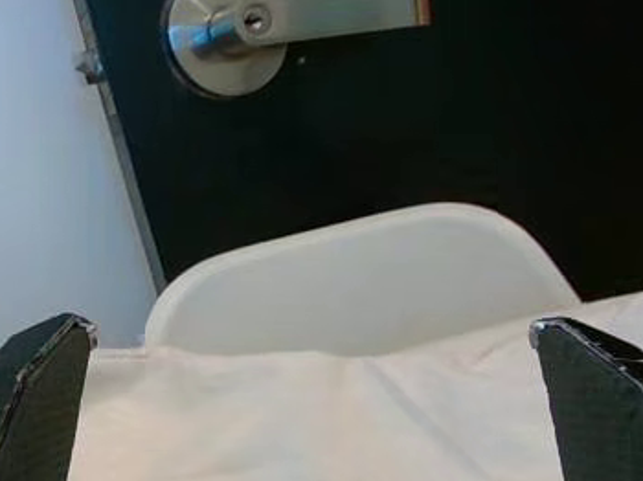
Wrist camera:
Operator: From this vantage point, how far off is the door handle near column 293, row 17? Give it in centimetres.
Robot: 39.8 cm
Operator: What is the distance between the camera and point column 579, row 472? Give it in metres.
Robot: 0.100 m
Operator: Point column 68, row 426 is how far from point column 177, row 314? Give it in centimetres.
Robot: 30.0 cm
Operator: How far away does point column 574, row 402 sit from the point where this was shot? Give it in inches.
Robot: 4.0 in
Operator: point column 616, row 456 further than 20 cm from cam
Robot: no
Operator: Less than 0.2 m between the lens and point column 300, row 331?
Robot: no
